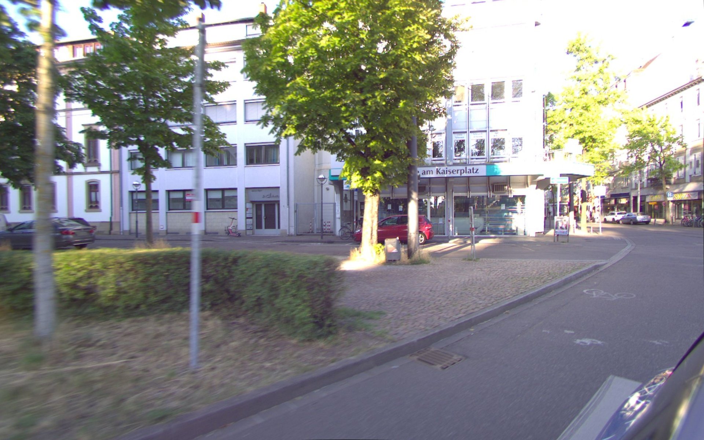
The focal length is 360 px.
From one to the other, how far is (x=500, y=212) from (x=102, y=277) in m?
26.0

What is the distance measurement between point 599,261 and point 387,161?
21.2 feet

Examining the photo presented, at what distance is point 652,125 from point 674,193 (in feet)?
26.5

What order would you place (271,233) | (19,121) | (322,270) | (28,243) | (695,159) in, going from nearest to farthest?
(322,270)
(19,121)
(28,243)
(271,233)
(695,159)

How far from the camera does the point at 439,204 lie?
27047 millimetres

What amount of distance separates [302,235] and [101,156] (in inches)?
672

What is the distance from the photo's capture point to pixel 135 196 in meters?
27.4

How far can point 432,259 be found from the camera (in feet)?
38.3

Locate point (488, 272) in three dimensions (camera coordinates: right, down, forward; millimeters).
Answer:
(3477, 1357, 8992)

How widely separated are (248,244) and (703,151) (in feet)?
164

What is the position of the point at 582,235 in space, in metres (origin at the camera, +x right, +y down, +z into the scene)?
(13.21, 1.08, 20.41)

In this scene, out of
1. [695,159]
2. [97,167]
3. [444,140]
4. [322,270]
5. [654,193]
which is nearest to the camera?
[322,270]

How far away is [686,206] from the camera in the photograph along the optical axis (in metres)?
43.3

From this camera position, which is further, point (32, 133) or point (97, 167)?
point (97, 167)

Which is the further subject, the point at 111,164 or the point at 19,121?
the point at 111,164

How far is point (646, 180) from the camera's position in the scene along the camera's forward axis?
50.8 metres

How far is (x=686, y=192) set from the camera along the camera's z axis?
4235 centimetres

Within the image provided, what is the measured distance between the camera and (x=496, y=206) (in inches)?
997

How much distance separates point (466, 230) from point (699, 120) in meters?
37.2

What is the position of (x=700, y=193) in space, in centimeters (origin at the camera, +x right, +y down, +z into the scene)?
(3897, -239, 4015)

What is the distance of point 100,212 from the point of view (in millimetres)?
27624

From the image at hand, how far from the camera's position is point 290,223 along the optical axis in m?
24.3

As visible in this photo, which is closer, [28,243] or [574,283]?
[574,283]
